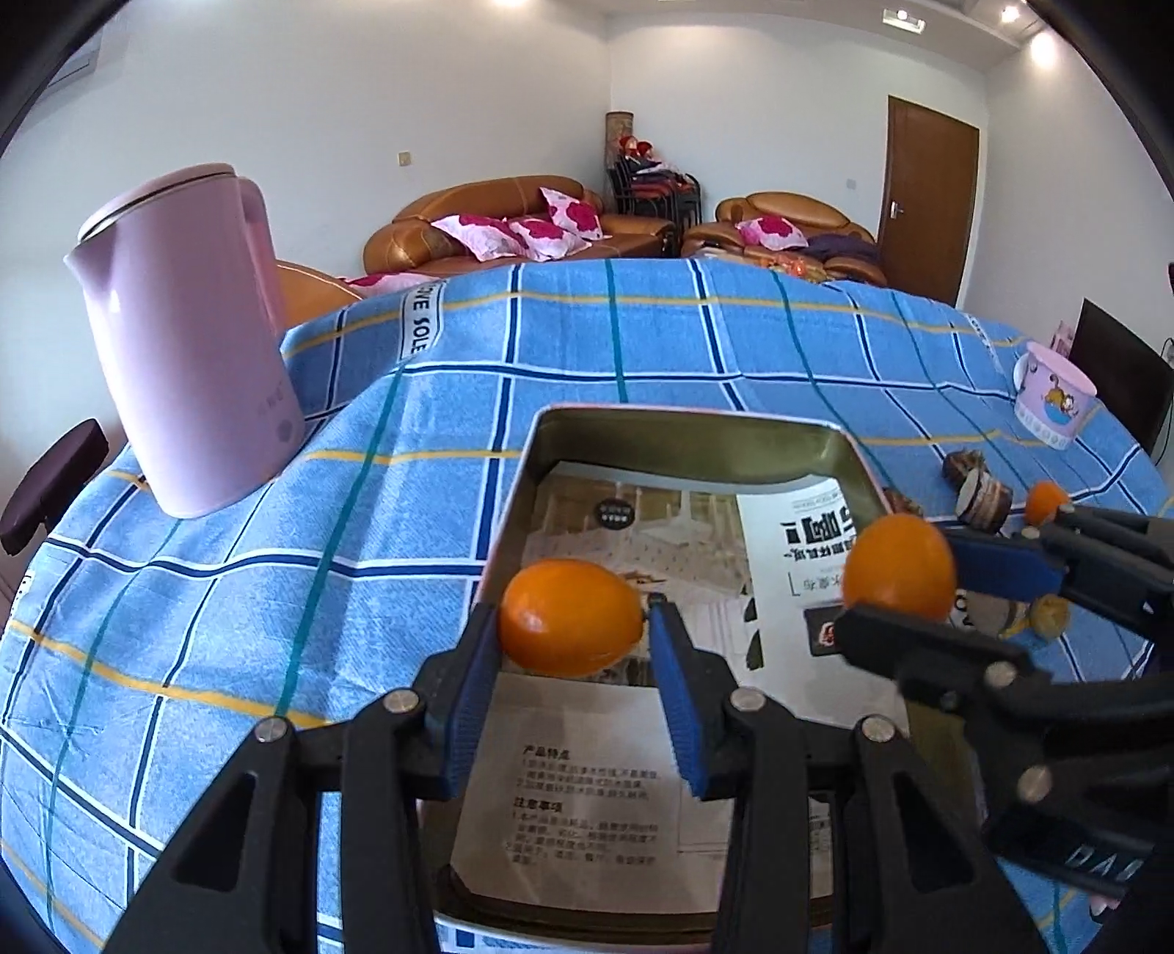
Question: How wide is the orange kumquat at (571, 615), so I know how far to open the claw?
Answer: 3.8 cm

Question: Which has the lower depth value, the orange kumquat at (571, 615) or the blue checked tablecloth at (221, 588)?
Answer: the orange kumquat

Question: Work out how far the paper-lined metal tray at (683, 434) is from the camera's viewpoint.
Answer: 20.1 cm

